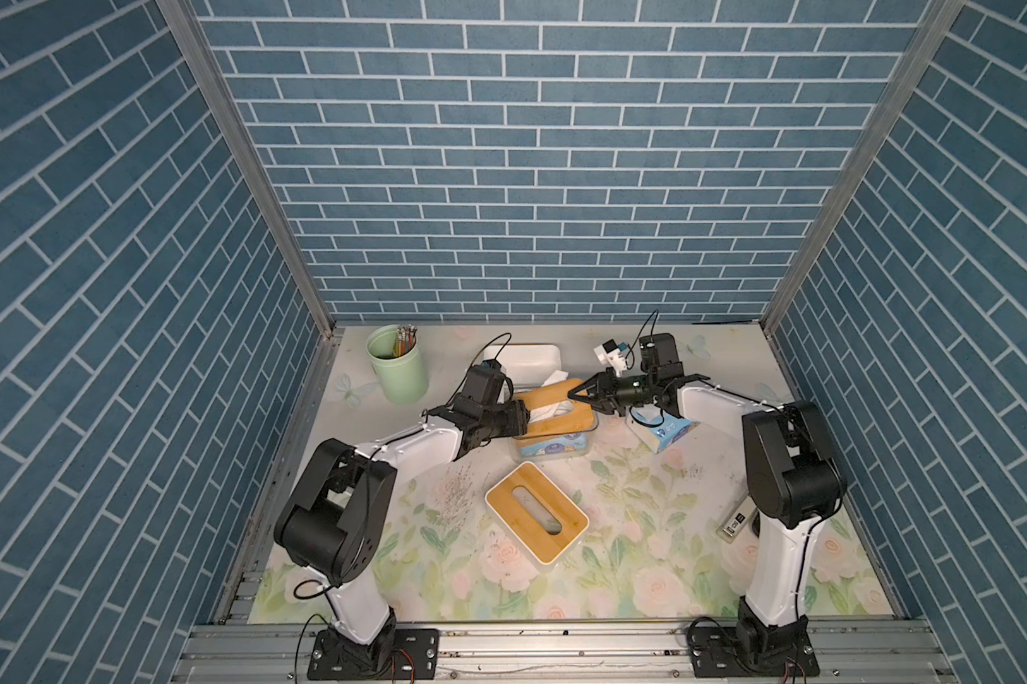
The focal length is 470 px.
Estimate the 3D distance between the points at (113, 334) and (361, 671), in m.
0.586
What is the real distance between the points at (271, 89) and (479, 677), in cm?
105.8
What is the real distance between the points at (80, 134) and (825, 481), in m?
1.001
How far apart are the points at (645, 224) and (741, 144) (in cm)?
23.5
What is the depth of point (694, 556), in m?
0.859
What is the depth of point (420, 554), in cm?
85.8
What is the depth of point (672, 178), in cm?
95.7
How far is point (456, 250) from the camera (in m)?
1.093
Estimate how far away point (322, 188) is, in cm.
97.0
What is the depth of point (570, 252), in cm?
110.0
